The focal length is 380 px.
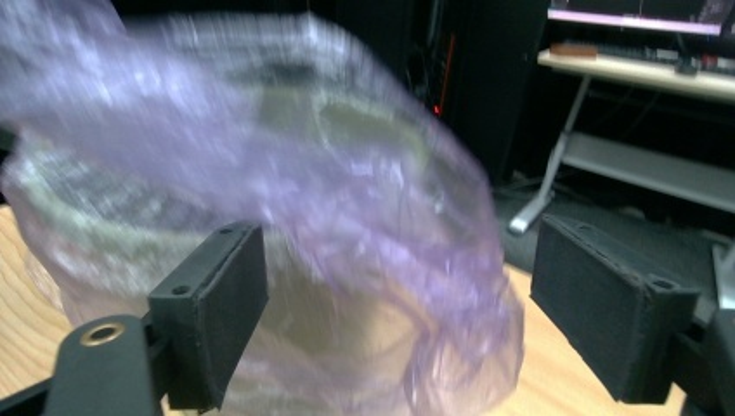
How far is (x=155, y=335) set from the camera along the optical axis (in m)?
0.065

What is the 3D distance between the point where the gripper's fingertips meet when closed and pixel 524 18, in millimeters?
1639

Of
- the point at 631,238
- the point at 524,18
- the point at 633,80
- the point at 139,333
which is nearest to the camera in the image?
the point at 139,333

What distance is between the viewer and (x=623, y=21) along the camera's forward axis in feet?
4.499

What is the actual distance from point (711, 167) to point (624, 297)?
2.002m

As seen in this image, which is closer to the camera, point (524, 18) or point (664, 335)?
point (664, 335)

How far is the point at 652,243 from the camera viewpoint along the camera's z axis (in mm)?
1679

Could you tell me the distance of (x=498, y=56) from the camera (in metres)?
1.614

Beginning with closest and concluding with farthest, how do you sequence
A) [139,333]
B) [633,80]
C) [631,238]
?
[139,333] < [633,80] < [631,238]

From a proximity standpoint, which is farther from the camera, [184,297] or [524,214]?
[524,214]

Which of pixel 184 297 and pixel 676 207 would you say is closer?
pixel 184 297

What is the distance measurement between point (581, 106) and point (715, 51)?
44.1 centimetres

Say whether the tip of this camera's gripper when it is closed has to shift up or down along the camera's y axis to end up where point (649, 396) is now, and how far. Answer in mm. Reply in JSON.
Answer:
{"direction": "down", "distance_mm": 29}

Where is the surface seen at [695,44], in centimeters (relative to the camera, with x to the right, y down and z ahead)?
(116.5, -57.9, 132.7)

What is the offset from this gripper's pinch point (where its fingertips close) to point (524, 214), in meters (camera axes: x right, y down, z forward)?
(0.727, 0.023, 1.644)

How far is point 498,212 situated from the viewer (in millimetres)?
1802

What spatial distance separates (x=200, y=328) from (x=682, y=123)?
6.844 ft

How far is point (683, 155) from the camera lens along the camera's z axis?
1.635m

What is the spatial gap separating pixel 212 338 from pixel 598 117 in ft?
6.691

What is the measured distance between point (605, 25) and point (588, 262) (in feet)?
5.701

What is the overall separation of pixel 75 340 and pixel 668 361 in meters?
0.100

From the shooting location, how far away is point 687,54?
1345 mm

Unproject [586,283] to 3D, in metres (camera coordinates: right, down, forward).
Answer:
(0.048, 0.016, 0.081)

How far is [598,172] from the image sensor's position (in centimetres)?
173.2

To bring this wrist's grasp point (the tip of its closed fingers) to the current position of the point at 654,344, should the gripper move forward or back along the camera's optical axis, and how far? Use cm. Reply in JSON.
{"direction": "back", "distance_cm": 4.5}

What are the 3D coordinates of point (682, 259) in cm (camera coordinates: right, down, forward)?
(134.5, 21.9, 159.4)

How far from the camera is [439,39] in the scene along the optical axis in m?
1.907
